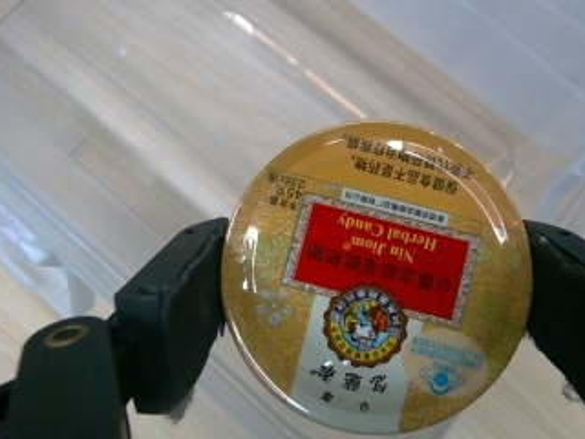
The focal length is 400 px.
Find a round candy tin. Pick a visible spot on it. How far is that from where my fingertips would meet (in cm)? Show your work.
Where the fingertips would meet: at (368, 242), depth ~ 11.2 cm
Round candy tin: at (377, 266), depth ~ 7.7 cm
Forward = object depth - fingertip depth = 7.7 - 11.2 = -3.5 cm
Right of the fingertips ~ -0.1 cm
Down from the fingertips ~ 0.3 cm
Total distance = sqrt(forward**2 + right**2 + down**2) = sqrt((-3.5)**2 + (-0.1)**2 + 0.3**2) = 3.5 cm
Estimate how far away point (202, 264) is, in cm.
7.3
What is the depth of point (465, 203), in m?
0.078
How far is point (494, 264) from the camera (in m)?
0.077
